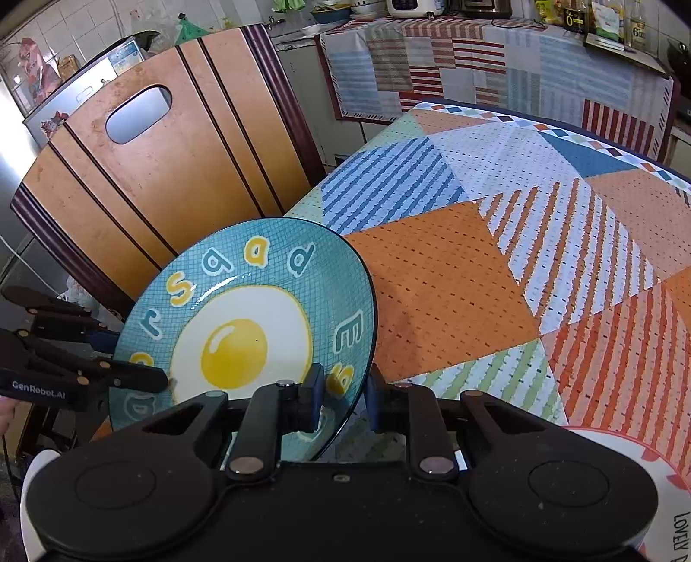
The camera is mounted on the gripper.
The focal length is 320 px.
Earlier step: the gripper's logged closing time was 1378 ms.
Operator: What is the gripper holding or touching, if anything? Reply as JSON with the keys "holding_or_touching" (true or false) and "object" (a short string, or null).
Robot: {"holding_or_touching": true, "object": "plate"}
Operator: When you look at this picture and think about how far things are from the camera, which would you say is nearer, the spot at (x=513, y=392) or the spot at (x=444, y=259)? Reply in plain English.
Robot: The spot at (x=513, y=392) is in front.
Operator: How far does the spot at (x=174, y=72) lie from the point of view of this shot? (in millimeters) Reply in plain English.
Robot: About 297 millimeters from the camera.
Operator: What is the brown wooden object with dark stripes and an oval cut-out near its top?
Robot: The back of a chair
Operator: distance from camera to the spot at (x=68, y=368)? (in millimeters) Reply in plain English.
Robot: Roughly 131 millimeters from the viewpoint.
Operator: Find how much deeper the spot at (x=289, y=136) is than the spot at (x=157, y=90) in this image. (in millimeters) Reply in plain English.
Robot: By about 120 millimeters.
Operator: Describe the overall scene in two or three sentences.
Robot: This is a kitchen or dining area with a table covered in a colourful patchwork-patterned cloth and a wooden chair beside it. A black gripper is in the foreground, at a blue plate decorated with a fried egg and letters. Behind the table, a counter with another patchwork cloth holds appliances, bottles and packets.
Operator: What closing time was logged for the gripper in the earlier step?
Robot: 1378 ms
